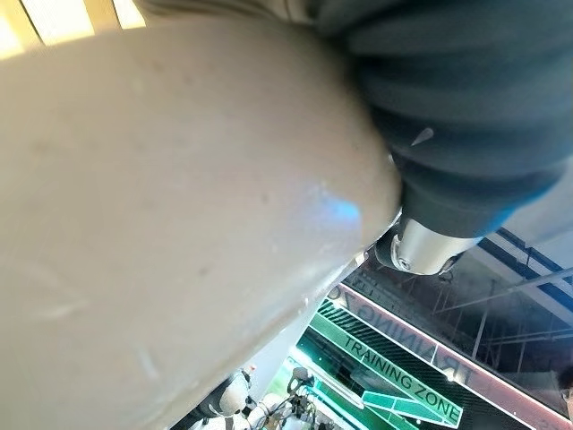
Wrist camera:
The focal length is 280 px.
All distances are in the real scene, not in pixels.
pixel (222,121) ↔ pixel (99,212) distance: 31 mm
pixel (5,350) ↔ pixel (204,98) distance: 68 mm
pixel (357,28) ↔ pixel (98,317) distance: 80 mm
pixel (5,350) range from camera: 58 mm
sensor-to-pixel (204,98) distance: 61 mm
